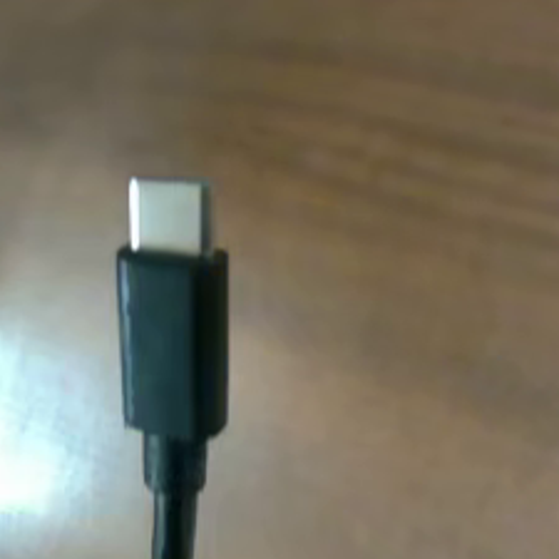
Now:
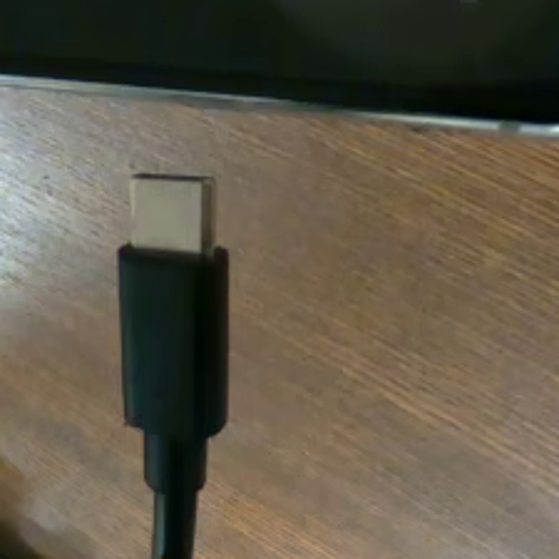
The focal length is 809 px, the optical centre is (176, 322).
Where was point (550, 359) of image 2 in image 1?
[314, 558]
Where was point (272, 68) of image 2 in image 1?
moved
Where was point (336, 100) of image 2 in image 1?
moved
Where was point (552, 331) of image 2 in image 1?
[310, 536]
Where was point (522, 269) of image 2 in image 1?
[277, 488]
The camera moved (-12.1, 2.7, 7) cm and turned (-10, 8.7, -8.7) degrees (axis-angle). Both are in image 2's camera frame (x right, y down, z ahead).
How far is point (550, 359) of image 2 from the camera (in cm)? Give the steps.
Same point in image 1: (314, 558)
Lens distortion: small
Corrected for the turn = (314, 558) rotated by (10, -8.7, 8.7) degrees = (162, 417)
Parallax in x = 162 − 550 = -388 px
Pixels from centre = 162 − 176 = -14 px
Depth = (focal length × move right − pixels from centre × move ahead) / parallax = (809 × (-12.1) − (-14) × 7) / (-388) = (-9788.9 − (-98)) / (-388) = -9690.9 / (-388) = 25.0 cm
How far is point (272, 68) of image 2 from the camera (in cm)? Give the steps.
Same point in image 1: it moved, so can't triangulate
Estimated depth ≈ 6.8 cm
